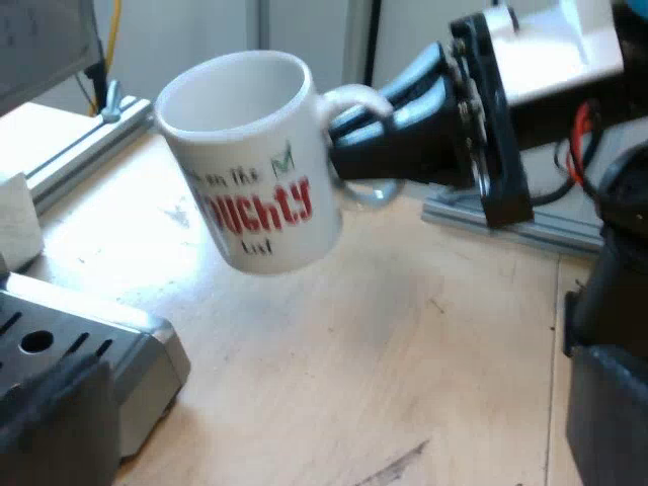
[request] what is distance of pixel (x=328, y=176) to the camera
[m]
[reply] Maybe 0.329 m.
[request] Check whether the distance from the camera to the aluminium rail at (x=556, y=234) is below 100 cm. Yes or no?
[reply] Yes
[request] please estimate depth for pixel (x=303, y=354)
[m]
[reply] The camera is 0.457 m from pixel (x=303, y=354).
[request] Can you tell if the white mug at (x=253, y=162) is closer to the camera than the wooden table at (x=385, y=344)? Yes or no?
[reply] Yes
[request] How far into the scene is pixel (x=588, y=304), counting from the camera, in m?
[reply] 0.455 m from the camera.
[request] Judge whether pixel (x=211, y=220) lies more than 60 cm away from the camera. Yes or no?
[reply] No
